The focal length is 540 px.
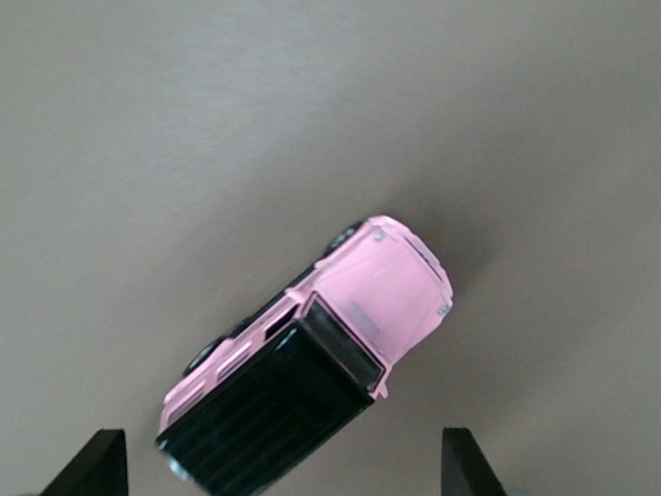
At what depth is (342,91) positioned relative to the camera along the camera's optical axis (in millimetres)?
221

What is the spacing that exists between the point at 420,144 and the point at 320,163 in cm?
4.3

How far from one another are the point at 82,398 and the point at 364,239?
148 millimetres

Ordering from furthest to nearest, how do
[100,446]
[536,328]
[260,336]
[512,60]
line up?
1. [536,328]
2. [512,60]
3. [260,336]
4. [100,446]

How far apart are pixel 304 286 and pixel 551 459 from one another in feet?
0.49

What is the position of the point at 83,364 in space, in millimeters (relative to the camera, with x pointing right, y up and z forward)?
(-111, -52, 238)

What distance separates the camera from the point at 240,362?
0.19m

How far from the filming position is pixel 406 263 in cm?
20.7

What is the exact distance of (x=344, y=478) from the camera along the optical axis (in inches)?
9.99

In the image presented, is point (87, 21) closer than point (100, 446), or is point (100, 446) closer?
point (100, 446)

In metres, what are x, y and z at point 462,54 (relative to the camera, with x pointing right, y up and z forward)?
(0.055, 0.080, 0.221)

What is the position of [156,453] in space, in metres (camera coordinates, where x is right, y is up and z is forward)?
(-0.081, -0.095, 0.247)

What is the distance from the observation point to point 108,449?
138 millimetres

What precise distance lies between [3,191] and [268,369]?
0.14 metres

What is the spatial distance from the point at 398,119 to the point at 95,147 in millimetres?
128

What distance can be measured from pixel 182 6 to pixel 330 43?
6.2 centimetres

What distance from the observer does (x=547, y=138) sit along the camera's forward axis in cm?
22.9

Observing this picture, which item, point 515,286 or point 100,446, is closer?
point 100,446

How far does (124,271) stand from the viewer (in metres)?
0.23

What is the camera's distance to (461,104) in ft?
0.74

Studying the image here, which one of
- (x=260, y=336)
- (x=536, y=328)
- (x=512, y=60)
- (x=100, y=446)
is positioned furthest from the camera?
(x=536, y=328)

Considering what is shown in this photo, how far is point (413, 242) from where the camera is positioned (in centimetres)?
22.1

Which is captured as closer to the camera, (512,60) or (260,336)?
(260,336)
